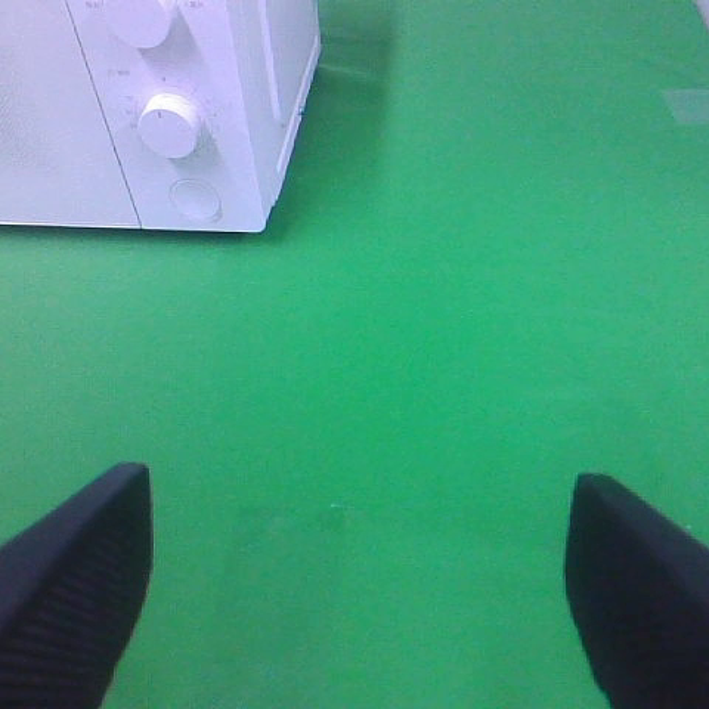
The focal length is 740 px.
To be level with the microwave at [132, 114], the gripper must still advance 384 millimetres.
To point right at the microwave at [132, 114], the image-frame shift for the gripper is up.
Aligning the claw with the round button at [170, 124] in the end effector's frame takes 112 millimetres left and 27 millimetres up.
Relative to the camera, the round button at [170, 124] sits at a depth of 451 millimetres.
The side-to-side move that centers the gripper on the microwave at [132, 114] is 139 millimetres left.
